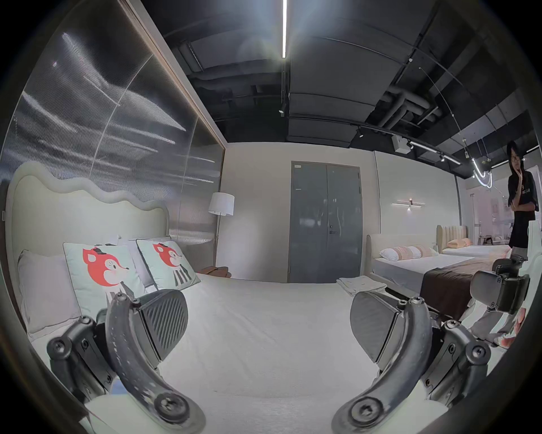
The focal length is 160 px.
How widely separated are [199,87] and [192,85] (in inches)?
8.74

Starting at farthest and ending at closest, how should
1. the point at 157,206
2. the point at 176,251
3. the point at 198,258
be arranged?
the point at 198,258
the point at 157,206
the point at 176,251

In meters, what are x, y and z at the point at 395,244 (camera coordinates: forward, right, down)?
(2.480, 2.415, 0.542)

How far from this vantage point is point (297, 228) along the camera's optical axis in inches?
113.80

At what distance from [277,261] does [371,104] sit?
3.058m

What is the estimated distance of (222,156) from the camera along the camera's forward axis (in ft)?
10.140

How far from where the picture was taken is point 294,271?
2.811 metres

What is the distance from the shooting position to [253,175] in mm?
3037

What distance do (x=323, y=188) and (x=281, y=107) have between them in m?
1.671

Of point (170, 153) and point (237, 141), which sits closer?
point (170, 153)

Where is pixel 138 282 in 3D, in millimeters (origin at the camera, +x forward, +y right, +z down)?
(560, -645, 322)

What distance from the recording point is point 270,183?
9.852ft

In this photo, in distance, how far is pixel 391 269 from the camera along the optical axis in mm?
1923

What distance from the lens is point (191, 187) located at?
2010 millimetres

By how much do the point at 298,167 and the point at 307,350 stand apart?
2971 mm

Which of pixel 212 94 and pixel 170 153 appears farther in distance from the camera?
pixel 212 94

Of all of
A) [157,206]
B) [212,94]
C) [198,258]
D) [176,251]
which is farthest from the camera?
[212,94]

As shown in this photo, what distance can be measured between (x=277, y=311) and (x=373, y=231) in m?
2.859

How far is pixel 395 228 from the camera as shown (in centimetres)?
273.5

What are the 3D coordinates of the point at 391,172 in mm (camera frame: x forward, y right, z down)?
(2861, 2690, -996)

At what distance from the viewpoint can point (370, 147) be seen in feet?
9.807

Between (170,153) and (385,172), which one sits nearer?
(170,153)

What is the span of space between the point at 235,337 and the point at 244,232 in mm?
2444
